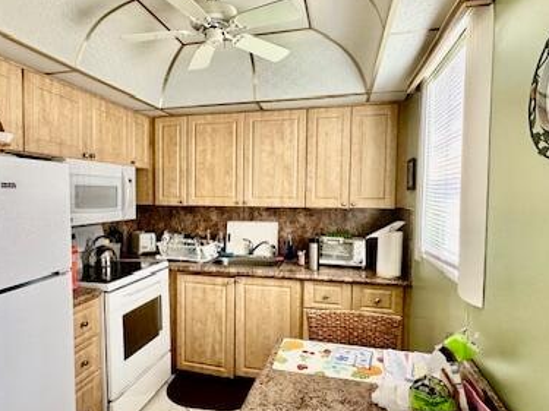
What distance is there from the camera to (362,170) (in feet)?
10.6

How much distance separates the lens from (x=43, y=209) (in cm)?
159

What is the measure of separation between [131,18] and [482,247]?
6.64ft

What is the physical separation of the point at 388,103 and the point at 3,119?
2.70 m

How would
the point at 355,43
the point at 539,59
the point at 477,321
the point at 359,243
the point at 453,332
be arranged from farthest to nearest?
the point at 359,243 → the point at 355,43 → the point at 453,332 → the point at 477,321 → the point at 539,59

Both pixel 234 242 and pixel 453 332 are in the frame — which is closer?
pixel 453 332

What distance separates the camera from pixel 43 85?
7.19 ft

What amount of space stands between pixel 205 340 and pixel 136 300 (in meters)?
0.81

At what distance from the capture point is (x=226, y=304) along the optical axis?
120 inches

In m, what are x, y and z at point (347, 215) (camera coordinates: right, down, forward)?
(0.62, 0.10, 3.51)

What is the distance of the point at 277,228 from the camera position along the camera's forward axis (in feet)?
11.8

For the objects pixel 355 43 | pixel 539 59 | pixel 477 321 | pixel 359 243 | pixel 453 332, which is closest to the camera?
pixel 539 59

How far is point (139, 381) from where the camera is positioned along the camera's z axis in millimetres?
2554

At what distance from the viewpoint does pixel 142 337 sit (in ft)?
8.57

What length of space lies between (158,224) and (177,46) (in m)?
1.80

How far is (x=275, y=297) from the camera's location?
2.99m

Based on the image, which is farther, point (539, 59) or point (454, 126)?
point (454, 126)

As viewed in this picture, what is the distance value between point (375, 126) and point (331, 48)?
0.92 m

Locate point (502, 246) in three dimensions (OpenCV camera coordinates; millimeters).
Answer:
(700, 132, 1291)

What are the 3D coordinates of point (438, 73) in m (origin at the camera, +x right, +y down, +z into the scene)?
(0.86, -0.71, 2.20)

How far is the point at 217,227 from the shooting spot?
12.1 feet

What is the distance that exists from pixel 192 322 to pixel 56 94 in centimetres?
200

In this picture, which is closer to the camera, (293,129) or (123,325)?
(123,325)
